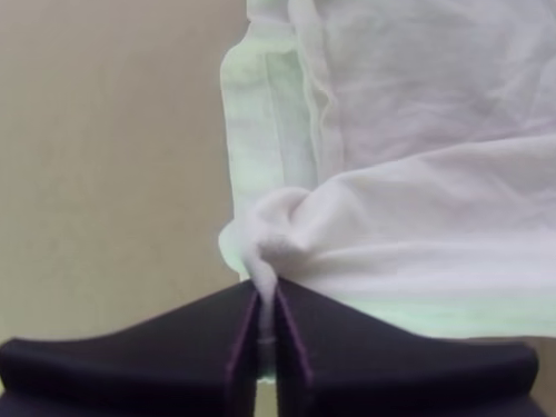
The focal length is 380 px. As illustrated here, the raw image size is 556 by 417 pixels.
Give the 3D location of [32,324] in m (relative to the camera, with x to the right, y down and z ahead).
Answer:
(-0.151, 0.074, 0.195)

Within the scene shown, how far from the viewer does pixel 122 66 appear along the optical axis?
22.6cm

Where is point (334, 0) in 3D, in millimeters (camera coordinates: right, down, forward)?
(36, -130, 215)

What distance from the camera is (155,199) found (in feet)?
0.68

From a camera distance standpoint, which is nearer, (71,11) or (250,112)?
(250,112)

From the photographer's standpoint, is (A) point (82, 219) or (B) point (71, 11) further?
(B) point (71, 11)

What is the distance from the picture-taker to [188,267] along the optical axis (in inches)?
7.79

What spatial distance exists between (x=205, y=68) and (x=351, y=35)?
3.61 inches

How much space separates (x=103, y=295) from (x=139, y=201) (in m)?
0.06

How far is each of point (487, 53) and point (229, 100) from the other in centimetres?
16.3

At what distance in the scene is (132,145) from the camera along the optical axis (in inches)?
8.42

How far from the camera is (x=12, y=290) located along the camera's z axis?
20.0 cm

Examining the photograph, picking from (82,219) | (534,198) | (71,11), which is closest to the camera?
(534,198)

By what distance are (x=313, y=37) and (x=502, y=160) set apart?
0.416 feet

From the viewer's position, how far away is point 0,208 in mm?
212

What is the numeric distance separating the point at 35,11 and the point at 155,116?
17.7 cm

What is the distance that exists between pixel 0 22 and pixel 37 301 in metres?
0.26

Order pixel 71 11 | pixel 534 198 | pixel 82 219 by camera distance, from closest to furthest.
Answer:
pixel 534 198 → pixel 82 219 → pixel 71 11

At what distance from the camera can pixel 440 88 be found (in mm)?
197

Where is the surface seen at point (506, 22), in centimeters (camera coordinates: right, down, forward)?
(15.6, -12.2, 20.2)

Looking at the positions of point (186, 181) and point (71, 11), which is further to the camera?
point (71, 11)

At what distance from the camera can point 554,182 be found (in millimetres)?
172

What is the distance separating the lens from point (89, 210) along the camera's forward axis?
208mm
